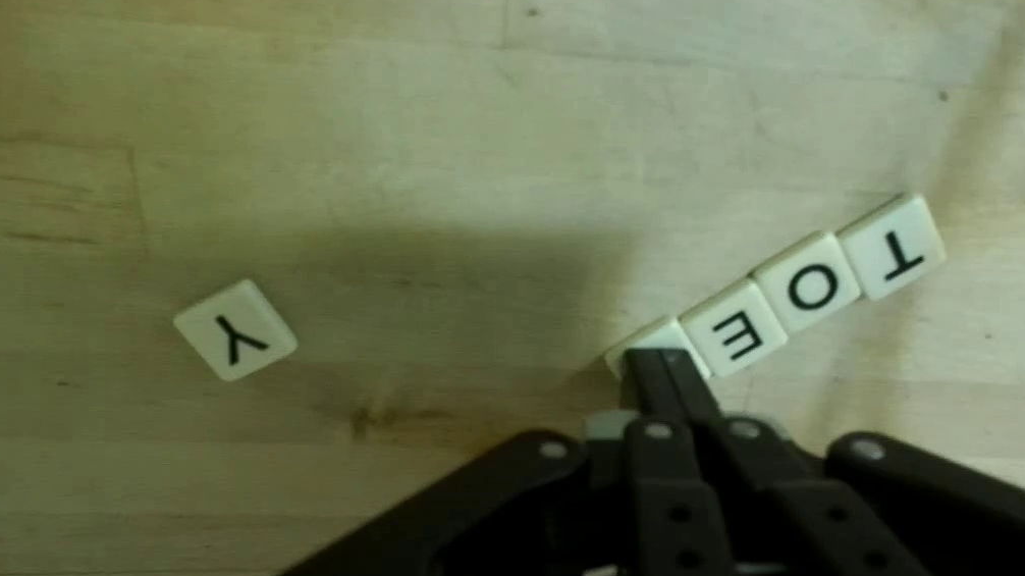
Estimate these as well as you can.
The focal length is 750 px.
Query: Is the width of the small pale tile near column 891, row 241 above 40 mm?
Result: No.
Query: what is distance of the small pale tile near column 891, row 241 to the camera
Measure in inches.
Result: 6.3 in.
